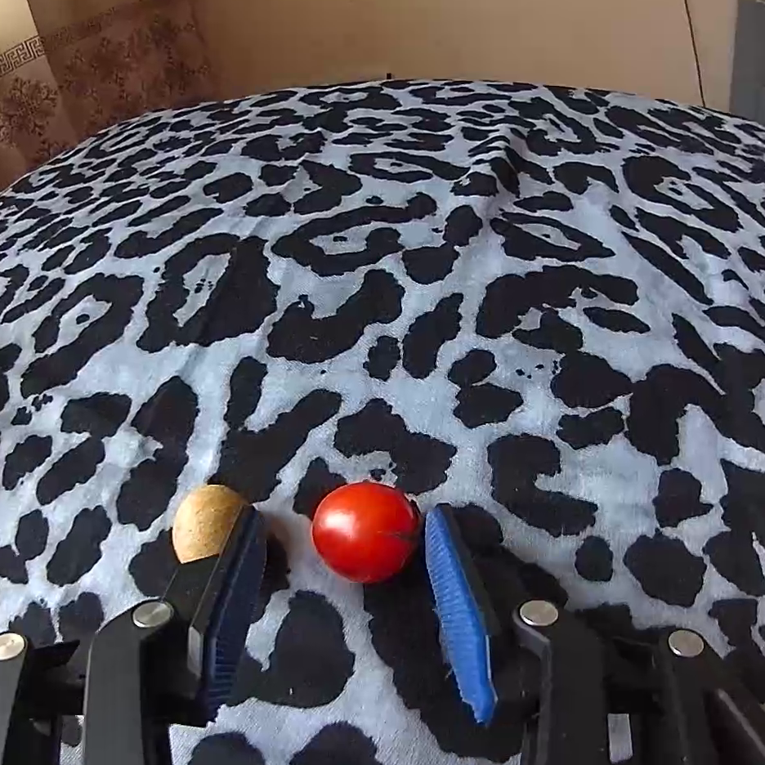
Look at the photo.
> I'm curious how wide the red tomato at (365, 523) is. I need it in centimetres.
2.8 cm
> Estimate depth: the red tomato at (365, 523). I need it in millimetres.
125 mm
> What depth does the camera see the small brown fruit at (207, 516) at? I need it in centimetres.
13.2 cm
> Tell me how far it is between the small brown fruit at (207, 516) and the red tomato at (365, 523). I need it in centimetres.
4.4 cm
